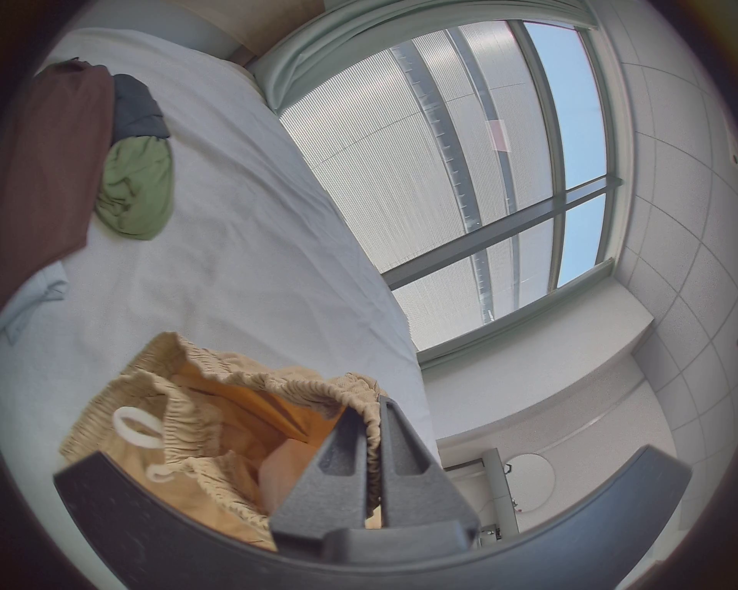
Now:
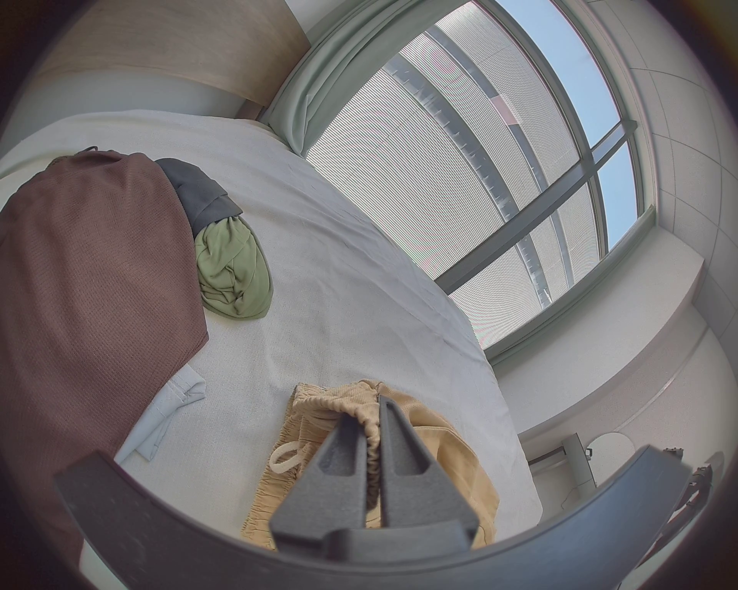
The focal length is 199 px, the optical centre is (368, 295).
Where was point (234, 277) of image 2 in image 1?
[129, 190]
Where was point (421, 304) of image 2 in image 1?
[353, 288]
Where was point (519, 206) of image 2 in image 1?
[484, 223]
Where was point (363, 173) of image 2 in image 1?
[334, 147]
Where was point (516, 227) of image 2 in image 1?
[474, 239]
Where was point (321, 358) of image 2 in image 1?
[195, 300]
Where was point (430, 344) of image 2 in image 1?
[350, 327]
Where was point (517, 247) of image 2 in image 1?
[472, 263]
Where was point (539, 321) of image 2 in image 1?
[476, 335]
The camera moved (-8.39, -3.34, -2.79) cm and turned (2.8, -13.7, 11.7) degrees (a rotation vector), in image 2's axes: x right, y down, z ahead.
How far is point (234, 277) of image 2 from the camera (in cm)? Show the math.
In image 1: (129, 190)
Lens distortion: too large to triangulate
Estimated depth ≈ 19.9 cm
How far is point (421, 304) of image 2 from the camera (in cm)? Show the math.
In image 1: (353, 288)
Lens distortion: small
Corrected for the turn = (353, 288) rotated by (-2.8, 13.7, -11.7) degrees = (400, 296)
Disparity in x = 400 - 421 = -21 px
Pixels from centre = 400 - 368 = 32 px
Depth = (focal length · move right - pixels from centre · move ahead) / disparity = (199 · (-8.39) - 32 · (-2.79)) / (-21) = (-1669.61 - (-89.28)) / (-21) = -1580.33 / (-21) = 75.3 cm
